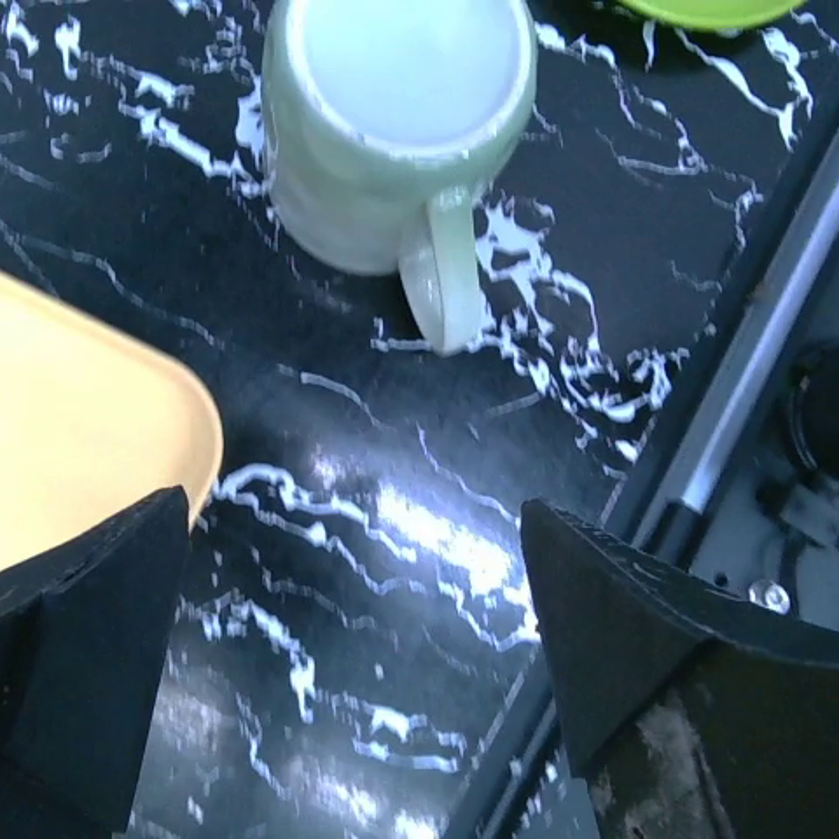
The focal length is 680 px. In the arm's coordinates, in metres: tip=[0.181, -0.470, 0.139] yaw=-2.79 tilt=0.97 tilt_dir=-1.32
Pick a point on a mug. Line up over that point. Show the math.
Mug: at (401, 100)
Going straight down, the gripper lands at: (316, 503)
Error right in the picture ~ 0.016 m
Error up in the picture ~ 0.116 m
Picture right, in the arm's axes = (cos(yaw), sin(yaw)) = (cos(-2.79), sin(-2.79)) = (-0.939, -0.344)
Picture up, in the arm's axes = (-sin(yaw), cos(yaw)) = (0.344, -0.939)
Move = error right * picture right + error up * picture up = 0.016 * (-0.939, -0.344) + 0.116 * (0.344, -0.939) = (0.025, -0.114) m
New position = tip + move = (0.181, -0.470) + (0.025, -0.114) = (0.206, -0.584) m
Length of the move = sqrt(0.025**2 + (-0.114)**2) = 0.117 m
Lined up already (within 0.02 m)? 0.117 >= 0.02, so no
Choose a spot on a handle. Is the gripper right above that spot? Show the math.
Handle: at (439, 270)
Going straight down, the gripper lands at: (316, 503)
Error right in the picture ~ 0.035 m
Error up in the picture ~ 0.077 m
Picture right, in the arm's axes = (cos(yaw), sin(yaw)) = (cos(-2.79), sin(-2.79)) = (-0.939, -0.344)
Picture up, in the arm's axes = (-sin(yaw), cos(yaw)) = (0.344, -0.939)
Move = error right * picture right + error up * picture up = 0.035 * (-0.939, -0.344) + 0.077 * (0.344, -0.939) = (-0.006, -0.084) m
New position = tip + move = (0.181, -0.470) + (-0.006, -0.084) = (0.175, -0.554) m
Length of the move = sqrt((-0.006)**2 + (-0.084)**2) = 0.084 m
Lined up (within 0.02 m)? 0.084 >= 0.02, so no
